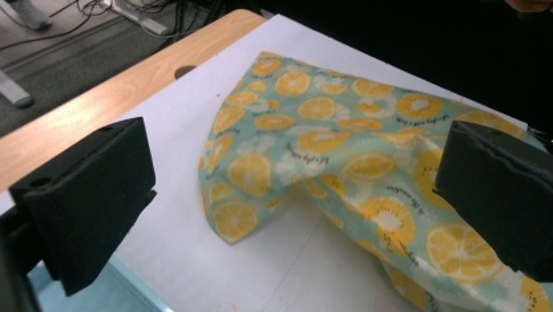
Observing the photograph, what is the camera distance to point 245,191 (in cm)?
28.0

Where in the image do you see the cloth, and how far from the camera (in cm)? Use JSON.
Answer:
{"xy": [326, 149], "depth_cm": 25.6}

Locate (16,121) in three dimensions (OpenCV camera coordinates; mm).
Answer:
(-1047, -139, 1148)

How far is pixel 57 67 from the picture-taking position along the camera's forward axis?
137.2 centimetres

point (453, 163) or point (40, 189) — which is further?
point (453, 163)

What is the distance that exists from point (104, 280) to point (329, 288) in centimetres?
21.6

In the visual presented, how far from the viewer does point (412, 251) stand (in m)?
0.246

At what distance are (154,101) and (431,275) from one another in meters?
0.390

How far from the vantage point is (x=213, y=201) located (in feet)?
0.978

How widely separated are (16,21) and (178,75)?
1721 mm

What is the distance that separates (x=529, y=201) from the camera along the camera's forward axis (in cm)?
6.1

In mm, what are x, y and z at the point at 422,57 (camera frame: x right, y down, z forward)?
(559, -378, 1103)

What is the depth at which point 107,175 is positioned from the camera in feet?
0.222

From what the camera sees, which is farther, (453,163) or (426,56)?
(426,56)

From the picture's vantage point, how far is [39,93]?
1253 mm

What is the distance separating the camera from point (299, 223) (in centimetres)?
32.8

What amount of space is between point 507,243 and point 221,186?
0.246 m

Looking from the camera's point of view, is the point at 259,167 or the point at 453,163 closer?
the point at 453,163
